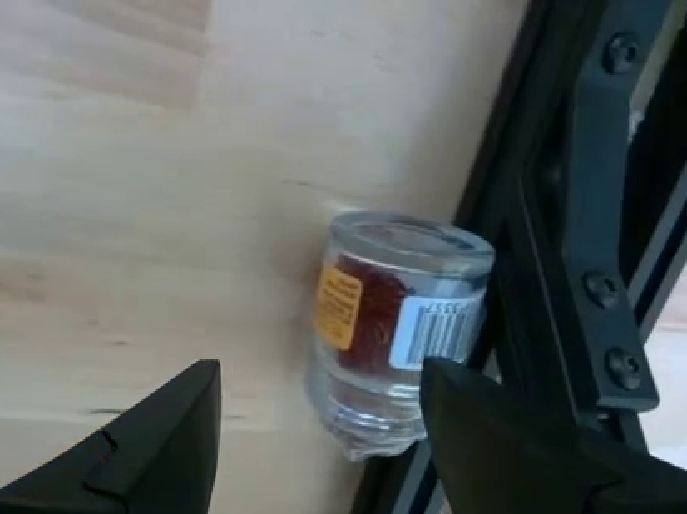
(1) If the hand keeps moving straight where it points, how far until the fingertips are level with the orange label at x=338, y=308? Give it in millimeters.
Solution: 34 millimeters.
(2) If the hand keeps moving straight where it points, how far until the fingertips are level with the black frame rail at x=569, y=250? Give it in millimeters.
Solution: 32 millimeters.
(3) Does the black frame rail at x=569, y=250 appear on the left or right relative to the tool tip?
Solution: Right.
